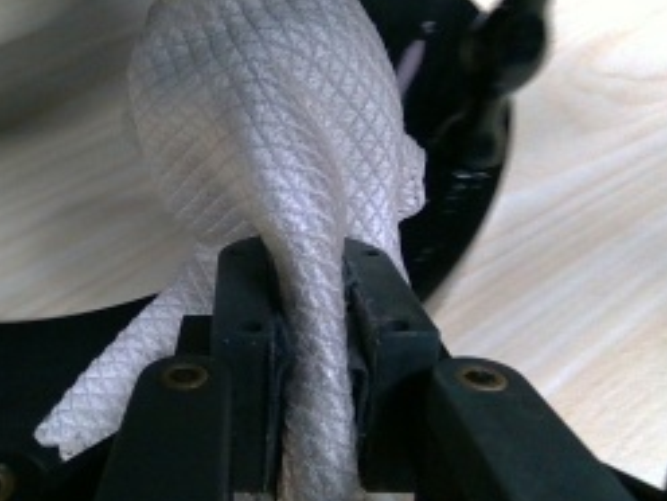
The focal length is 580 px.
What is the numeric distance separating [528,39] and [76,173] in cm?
12.2

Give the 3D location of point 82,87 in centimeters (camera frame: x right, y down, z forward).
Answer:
(-8.5, -5.5, 18.7)

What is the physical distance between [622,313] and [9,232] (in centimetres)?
15.9

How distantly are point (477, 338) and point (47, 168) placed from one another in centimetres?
12.8

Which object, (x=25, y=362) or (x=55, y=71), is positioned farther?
(x=55, y=71)

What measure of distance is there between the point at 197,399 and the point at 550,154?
0.155 metres

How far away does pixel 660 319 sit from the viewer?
15.3 cm

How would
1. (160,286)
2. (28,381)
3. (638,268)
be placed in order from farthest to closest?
(638,268) → (160,286) → (28,381)

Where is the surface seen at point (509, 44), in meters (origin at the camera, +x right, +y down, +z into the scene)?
(0.034, -0.041, 0.121)

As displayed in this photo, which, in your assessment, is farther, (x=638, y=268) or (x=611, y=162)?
(x=611, y=162)

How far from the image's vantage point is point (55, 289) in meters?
0.138

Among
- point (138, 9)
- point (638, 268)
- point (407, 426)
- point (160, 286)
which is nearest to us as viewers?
point (407, 426)

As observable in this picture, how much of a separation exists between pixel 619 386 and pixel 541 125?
0.088m

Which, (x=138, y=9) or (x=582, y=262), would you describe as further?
(x=138, y=9)

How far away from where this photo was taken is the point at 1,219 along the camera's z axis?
149mm

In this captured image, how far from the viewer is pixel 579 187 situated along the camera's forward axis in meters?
0.179

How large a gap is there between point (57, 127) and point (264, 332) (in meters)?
0.139

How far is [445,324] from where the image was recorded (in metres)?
0.146

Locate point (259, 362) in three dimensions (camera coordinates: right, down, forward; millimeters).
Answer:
(-9, 14, 71)

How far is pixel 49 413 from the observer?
9.7 centimetres

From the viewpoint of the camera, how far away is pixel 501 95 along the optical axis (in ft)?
0.436

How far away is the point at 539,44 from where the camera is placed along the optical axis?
0.401 feet

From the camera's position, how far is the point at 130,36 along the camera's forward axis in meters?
0.206
